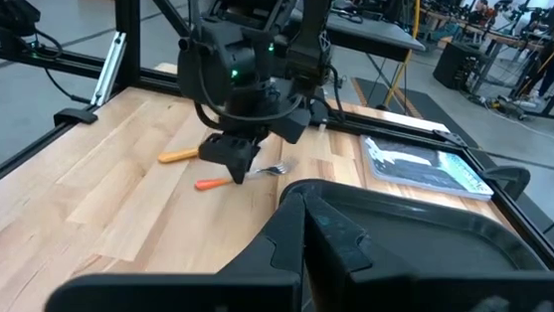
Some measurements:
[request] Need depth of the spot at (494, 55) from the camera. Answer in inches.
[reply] about 160.9 inches
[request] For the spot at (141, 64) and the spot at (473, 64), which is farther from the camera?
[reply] the spot at (473, 64)
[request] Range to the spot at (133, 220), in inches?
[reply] about 14.9 inches
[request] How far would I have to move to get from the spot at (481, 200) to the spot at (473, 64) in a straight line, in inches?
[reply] about 175.5 inches
